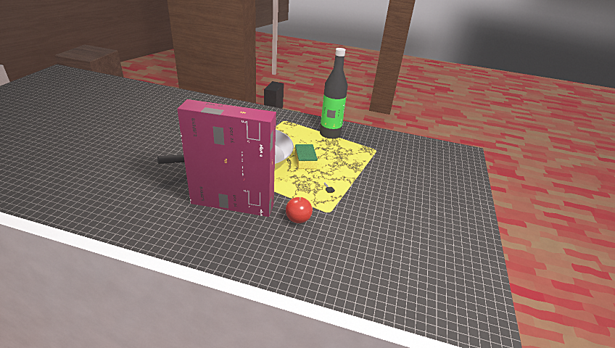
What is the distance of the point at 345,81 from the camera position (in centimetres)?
121.4

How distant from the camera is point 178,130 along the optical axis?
4.202 ft

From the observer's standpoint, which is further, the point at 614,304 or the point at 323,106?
the point at 614,304

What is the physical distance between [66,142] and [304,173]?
2.475ft

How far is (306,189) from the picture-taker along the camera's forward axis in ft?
3.501

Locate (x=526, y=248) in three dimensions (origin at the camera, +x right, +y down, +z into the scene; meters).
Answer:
(1.335, 0.454, 2.283)

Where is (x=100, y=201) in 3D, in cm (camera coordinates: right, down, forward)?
(-53.3, 7.2, 96.3)

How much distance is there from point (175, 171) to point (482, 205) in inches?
35.14

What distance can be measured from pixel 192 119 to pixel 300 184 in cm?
37.7

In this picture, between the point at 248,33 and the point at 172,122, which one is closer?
the point at 172,122

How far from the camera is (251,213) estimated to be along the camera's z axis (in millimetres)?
966

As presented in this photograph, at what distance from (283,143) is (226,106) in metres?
0.390

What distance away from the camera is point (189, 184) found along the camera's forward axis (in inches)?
37.15

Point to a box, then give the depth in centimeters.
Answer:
[229,156], 87.3 centimeters

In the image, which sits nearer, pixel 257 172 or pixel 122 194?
pixel 257 172

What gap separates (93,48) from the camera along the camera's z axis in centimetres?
218.0

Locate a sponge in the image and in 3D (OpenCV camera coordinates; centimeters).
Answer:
[305,156], at (-0.6, -5.4, 114.4)

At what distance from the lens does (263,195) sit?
0.924m

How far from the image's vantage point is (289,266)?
0.837m

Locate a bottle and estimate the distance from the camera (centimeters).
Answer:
(334, 98), 122.4 centimeters
